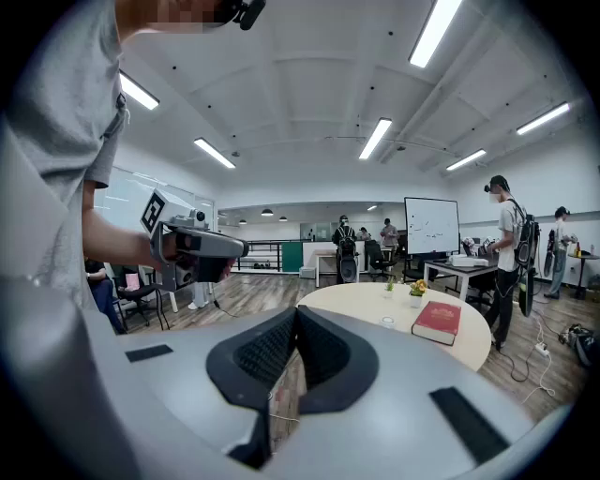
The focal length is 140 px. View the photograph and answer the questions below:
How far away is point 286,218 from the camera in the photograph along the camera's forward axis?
581.2 cm

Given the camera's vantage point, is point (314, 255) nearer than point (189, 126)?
No

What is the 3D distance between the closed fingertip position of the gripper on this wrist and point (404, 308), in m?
0.827

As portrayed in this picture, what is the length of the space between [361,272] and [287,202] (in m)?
3.045

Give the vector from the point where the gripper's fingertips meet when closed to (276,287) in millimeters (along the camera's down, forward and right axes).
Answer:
(1104, 3006, -565)

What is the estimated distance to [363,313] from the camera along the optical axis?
2.081ft

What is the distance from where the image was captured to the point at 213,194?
4054mm

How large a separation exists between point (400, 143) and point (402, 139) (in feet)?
0.426

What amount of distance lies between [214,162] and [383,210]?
6432mm

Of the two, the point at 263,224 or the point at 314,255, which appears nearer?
the point at 314,255

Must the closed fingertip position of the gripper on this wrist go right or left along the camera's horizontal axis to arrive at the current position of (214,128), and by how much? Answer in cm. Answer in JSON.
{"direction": "left", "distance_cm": 195.9}

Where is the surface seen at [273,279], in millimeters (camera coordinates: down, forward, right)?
(1163, 3699, -752)

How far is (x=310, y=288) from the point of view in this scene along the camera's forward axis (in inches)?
120.14

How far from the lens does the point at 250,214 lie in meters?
5.979

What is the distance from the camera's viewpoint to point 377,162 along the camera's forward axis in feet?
12.587

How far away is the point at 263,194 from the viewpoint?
4.103 meters

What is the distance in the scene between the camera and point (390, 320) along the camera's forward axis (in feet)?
1.566

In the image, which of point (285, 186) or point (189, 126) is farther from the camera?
point (285, 186)

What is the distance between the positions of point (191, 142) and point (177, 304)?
3.717 metres

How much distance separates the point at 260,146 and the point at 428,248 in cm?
445.6

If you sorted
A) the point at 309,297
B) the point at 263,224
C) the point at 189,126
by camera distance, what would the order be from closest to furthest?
the point at 309,297
the point at 189,126
the point at 263,224

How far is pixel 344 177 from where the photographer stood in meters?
3.922

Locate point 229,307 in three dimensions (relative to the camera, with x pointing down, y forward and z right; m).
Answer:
(1.181, 2.060, -1.192)

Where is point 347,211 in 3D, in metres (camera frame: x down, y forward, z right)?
(-1.054, 5.636, 1.908)

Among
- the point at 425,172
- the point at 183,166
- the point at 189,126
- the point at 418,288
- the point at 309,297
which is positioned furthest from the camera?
the point at 425,172

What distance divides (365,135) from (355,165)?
1.048 metres

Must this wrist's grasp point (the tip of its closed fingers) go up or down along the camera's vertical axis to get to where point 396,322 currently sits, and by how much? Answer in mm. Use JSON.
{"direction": "down", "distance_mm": 334}
